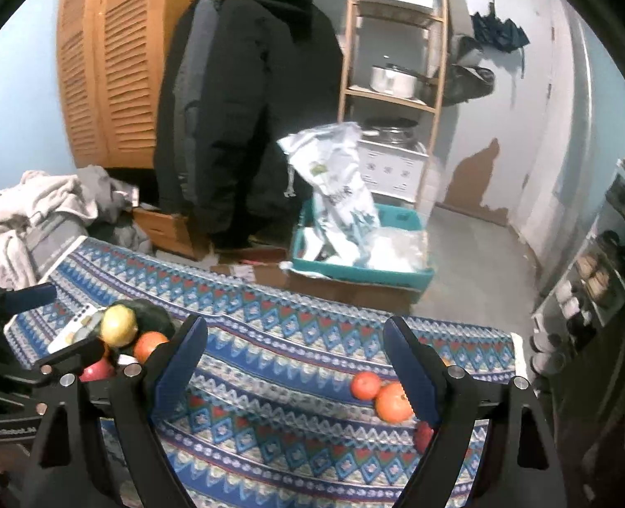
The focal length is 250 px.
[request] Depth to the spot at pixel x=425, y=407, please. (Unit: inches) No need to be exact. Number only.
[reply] 3
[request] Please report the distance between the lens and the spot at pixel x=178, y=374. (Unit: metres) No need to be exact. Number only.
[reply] 0.08
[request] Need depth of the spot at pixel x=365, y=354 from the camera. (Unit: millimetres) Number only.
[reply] 398
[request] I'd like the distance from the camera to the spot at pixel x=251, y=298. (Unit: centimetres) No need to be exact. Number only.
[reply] 44
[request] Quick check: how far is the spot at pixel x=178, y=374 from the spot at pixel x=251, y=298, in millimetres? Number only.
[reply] 366
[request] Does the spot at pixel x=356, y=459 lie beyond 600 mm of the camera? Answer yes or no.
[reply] no
